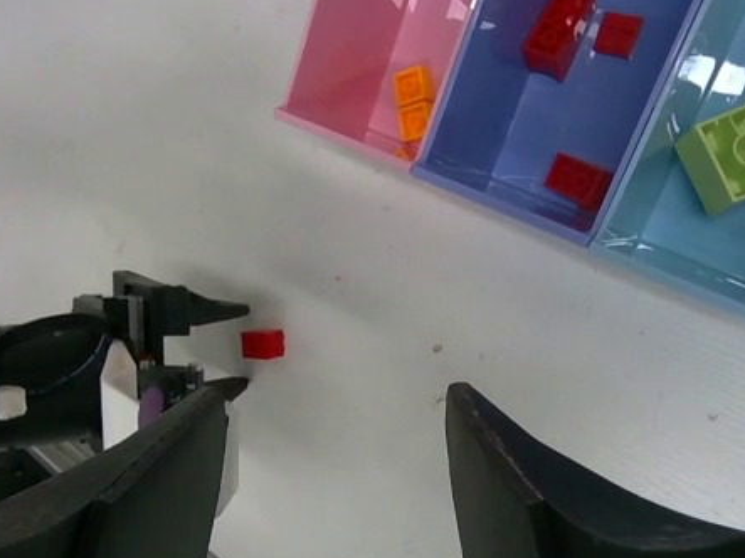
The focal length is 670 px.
[request] Right or left: which direction should I push the cyan bin seen at (723, 251) to widen its gap from the photo's centre line?
[reply] right
[request] If the image were cropped to keep only x >= width / 2, would the part of the blue bin seen at (515, 108) be cut out?
[reply] no
[request] Swinging the camera left or right: which one points it more away from the cyan bin seen at (723, 251)?
[reply] left
